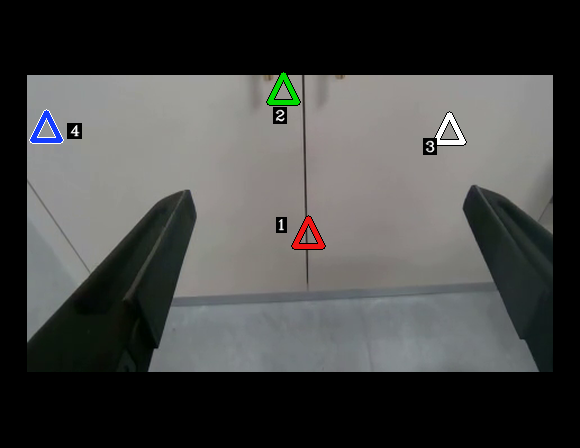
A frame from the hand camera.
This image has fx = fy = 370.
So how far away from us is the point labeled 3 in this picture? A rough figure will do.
477 mm.
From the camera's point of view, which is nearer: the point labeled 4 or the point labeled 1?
The point labeled 4.
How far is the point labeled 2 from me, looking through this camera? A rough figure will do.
432 mm.
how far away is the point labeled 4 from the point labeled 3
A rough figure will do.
509 mm.
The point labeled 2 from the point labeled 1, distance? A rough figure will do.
253 mm.
